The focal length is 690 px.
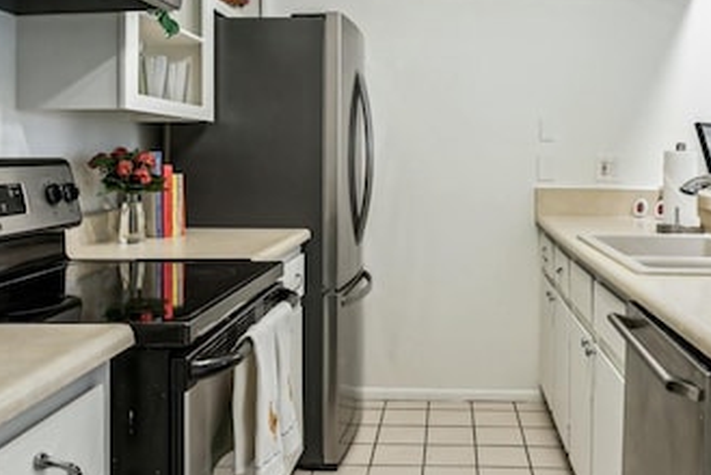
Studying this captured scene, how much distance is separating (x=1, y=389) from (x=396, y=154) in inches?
105

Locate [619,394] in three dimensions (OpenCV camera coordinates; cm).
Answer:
(69, 41, 180)

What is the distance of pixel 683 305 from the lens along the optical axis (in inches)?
53.7

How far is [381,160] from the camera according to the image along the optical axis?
3.47 metres

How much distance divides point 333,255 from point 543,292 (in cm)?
117

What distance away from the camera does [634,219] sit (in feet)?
10.6

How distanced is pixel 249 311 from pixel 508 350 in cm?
213

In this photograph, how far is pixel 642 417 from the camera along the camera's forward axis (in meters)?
1.49

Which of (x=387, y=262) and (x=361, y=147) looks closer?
(x=361, y=147)

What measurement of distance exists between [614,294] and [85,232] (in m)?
1.63

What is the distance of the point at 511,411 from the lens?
3.40 metres

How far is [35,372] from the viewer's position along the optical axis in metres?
1.00

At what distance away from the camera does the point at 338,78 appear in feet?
8.77

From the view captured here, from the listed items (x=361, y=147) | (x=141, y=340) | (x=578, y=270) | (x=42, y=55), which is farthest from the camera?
(x=361, y=147)

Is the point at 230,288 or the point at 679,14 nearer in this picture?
the point at 230,288

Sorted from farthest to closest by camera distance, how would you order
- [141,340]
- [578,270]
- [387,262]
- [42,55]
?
[387,262] → [578,270] → [42,55] → [141,340]

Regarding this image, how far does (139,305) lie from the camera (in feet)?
4.71

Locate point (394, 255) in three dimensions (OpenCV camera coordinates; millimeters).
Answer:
(207, 84, 3516)

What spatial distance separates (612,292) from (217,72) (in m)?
1.69

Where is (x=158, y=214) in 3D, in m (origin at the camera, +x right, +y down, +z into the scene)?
(-0.66, -0.09, 2.50)

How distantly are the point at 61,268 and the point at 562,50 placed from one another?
250 cm

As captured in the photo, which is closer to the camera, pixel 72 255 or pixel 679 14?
pixel 72 255

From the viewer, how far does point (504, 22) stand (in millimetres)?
3332
